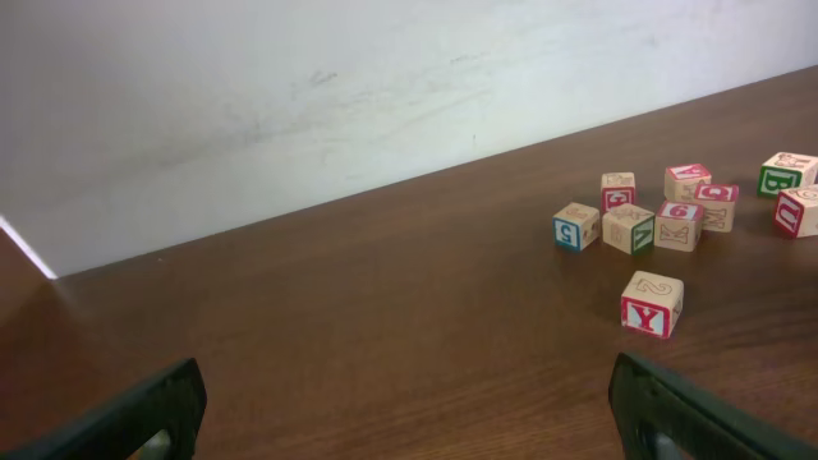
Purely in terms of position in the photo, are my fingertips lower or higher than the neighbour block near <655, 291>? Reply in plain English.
In the photo, the fingertips appear lower than the neighbour block near <655, 291>.

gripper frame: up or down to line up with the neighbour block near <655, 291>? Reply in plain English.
Move down.

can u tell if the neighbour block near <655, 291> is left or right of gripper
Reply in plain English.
Right, as far as I can tell.

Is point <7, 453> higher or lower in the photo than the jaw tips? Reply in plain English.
In the photo, point <7, 453> appears lower than the jaw tips.

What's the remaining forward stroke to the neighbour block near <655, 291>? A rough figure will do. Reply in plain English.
0.17 m from the fingertips.

